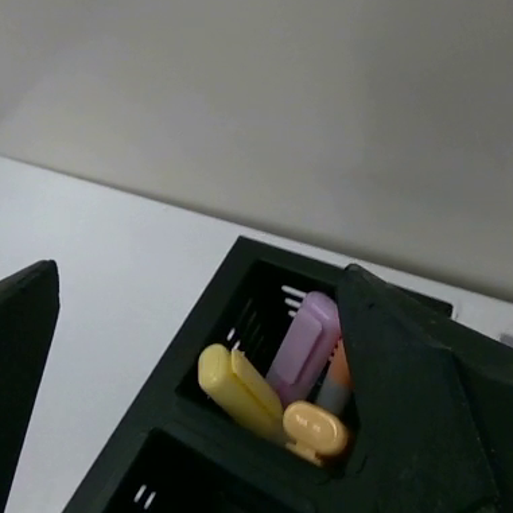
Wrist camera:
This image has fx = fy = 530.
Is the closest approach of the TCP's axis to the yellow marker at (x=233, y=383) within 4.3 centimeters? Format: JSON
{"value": false}

